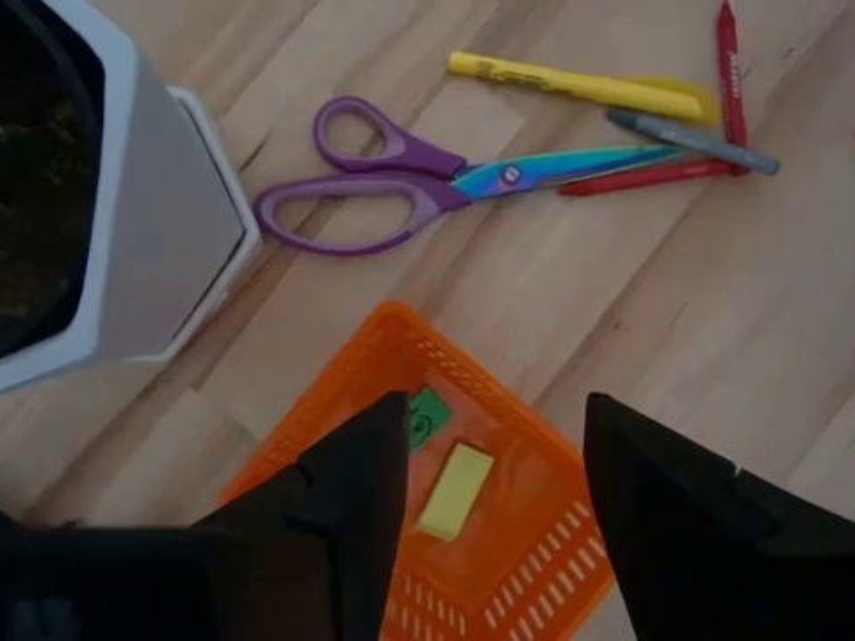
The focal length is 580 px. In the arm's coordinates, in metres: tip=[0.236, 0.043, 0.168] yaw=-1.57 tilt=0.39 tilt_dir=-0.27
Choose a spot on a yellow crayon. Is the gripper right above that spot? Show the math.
Yellow crayon: pixel (581, 84)
Going straight down, the gripper lands at: (435, 373)
Gap right in the image ~ 0.071 m
Gap up in the image ~ 0.141 m
Image right, in the arm's axes = (cos(yaw), sin(yaw)) = (cos(-1.57), sin(-1.57)) = (0.001, -1.000)
Image up, in the arm's axes = (-sin(yaw), cos(yaw)) = (1.000, 0.001)
Move = gap right * image right + gap up * image up = 0.071 * (0.001, -1.000) + 0.141 * (1.000, 0.001) = (0.141, -0.071) m
Goal = tip + move = (0.236, 0.043) + (0.141, -0.071) = (0.377, -0.028) m
Length of the move = sqrt(0.141**2 + (-0.071)**2) = 0.158 m
Lined up (within 0.02 m)? 0.158 >= 0.02, so no
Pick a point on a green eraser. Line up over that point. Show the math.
Green eraser: pixel (424, 419)
Going straight down, the gripper lands at: (435, 373)
Gap right in the image ~ -0.005 m
Gap up in the image ~ -0.022 m
Image right, in the arm's axes = (cos(yaw), sin(yaw)) = (cos(-1.57), sin(-1.57)) = (0.001, -1.000)
Image up, in the arm's axes = (-sin(yaw), cos(yaw)) = (1.000, 0.001)
Move = gap right * image right + gap up * image up = -0.005 * (0.001, -1.000) + (-0.022) * (1.000, 0.001) = (-0.022, 0.005) m
Goal = tip + move = (0.236, 0.043) + (-0.022, 0.005) = (0.214, 0.048) m
Length of the move = sqrt((-0.022)**2 + 0.005**2) = 0.023 m
Lined up to begin with (within 0.02 m)? 0.023 >= 0.02, so no
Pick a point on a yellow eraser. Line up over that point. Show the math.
Yellow eraser: pixel (456, 490)
Going straight down, the gripper lands at: (435, 373)
Gap right in the image ~ 0.011 m
Gap up in the image ~ -0.058 m
Image right, in the arm's axes = (cos(yaw), sin(yaw)) = (cos(-1.57), sin(-1.57)) = (0.001, -1.000)
Image up, in the arm's axes = (-sin(yaw), cos(yaw)) = (1.000, 0.001)
Move = gap right * image right + gap up * image up = 0.011 * (0.001, -1.000) + (-0.058) * (1.000, 0.001) = (-0.058, -0.011) m
Goal = tip + move = (0.236, 0.043) + (-0.058, -0.011) = (0.178, 0.032) m
Length of the move = sqrt((-0.058)**2 + (-0.011)**2) = 0.059 m
Lined up to begin with (within 0.02 m)? 0.059 >= 0.02, so no
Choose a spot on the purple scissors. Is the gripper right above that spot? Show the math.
Purple scissors: pixel (396, 170)
Going straight down, the gripper lands at: (435, 373)
Gap right in the image ~ -0.019 m
Gap up in the image ~ 0.098 m
Image right, in the arm's axes = (cos(yaw), sin(yaw)) = (cos(-1.57), sin(-1.57)) = (0.001, -1.000)
Image up, in the arm's axes = (-sin(yaw), cos(yaw)) = (1.000, 0.001)
Move = gap right * image right + gap up * image up = -0.019 * (0.001, -1.000) + 0.098 * (1.000, 0.001) = (0.098, 0.019) m
Goal = tip + move = (0.236, 0.043) + (0.098, 0.019) = (0.334, 0.062) m
Length of the move = sqrt(0.098**2 + 0.019**2) = 0.100 m
Lined up (within 0.02 m)? 0.100 >= 0.02, so no
